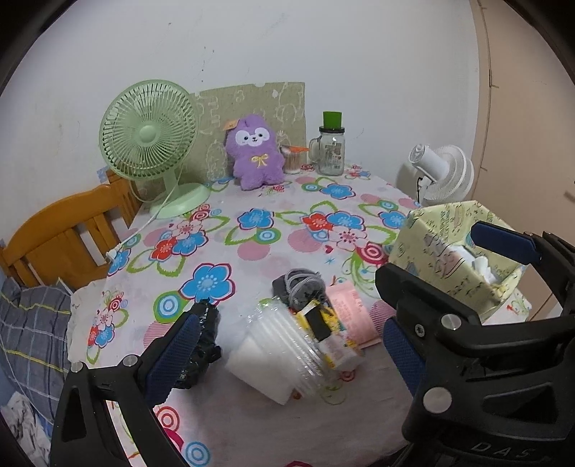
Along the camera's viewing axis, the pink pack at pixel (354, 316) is 24.2 cm out.
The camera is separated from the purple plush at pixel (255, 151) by 51.9 cm.
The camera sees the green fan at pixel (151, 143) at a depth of 32.6 cm.
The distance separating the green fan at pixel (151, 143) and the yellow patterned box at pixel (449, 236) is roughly 56.2 cm.
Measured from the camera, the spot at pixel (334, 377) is 19.7 cm away.
